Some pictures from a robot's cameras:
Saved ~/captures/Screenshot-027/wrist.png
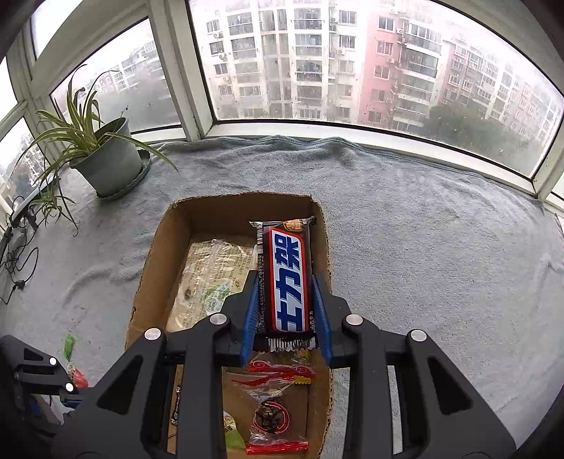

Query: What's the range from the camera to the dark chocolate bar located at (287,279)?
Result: 104 millimetres.
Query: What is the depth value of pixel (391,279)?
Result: 220 millimetres.
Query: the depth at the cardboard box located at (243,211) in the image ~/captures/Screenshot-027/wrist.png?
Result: 237 millimetres.
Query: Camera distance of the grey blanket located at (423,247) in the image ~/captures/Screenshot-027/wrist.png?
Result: 239 millimetres.
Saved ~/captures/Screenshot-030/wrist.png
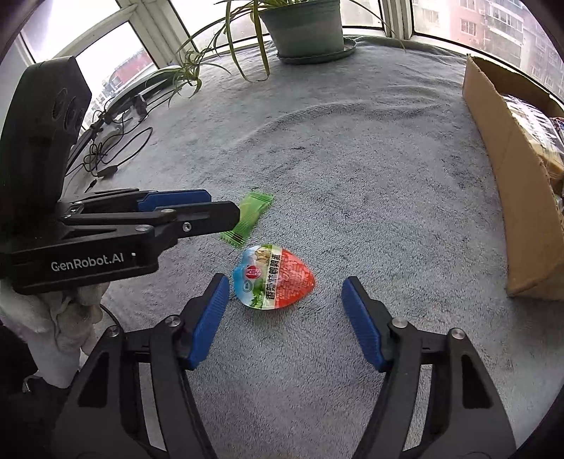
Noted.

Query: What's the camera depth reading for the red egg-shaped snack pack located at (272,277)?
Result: 120 millimetres.
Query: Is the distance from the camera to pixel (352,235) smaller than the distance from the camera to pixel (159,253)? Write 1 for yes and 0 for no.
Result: 0
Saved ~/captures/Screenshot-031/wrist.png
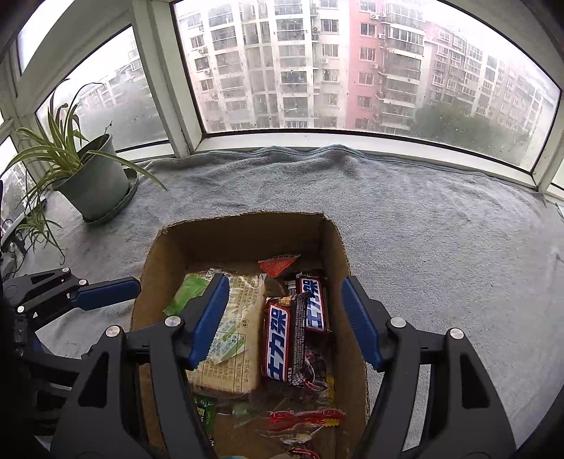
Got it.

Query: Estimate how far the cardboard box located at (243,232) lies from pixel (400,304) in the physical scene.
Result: 173 millimetres.
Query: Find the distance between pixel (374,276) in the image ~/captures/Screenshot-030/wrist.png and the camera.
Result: 119 millimetres.
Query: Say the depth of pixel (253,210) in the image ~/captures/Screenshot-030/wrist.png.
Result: 164 millimetres.
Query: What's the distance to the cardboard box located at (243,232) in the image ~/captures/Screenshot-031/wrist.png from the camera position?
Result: 203 millimetres.
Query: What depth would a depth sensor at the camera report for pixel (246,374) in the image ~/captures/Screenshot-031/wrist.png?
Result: 126 millimetres.
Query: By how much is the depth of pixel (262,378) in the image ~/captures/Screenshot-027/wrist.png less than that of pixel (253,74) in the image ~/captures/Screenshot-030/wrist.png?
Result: 180 millimetres.
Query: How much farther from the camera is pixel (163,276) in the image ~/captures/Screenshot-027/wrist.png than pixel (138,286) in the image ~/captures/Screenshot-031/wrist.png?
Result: 70 millimetres.
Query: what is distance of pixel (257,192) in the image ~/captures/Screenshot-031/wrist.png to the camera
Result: 304 millimetres.
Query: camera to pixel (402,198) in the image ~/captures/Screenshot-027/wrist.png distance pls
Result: 289 millimetres.
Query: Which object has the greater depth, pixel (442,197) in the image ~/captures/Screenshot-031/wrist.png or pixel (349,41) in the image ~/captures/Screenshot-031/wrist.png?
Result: Pixel (442,197) in the image ~/captures/Screenshot-031/wrist.png.
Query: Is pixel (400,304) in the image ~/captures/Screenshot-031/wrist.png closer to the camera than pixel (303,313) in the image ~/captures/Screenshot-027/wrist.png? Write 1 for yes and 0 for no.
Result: 0
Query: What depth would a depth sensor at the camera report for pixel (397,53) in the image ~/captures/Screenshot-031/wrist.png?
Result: 223 millimetres.
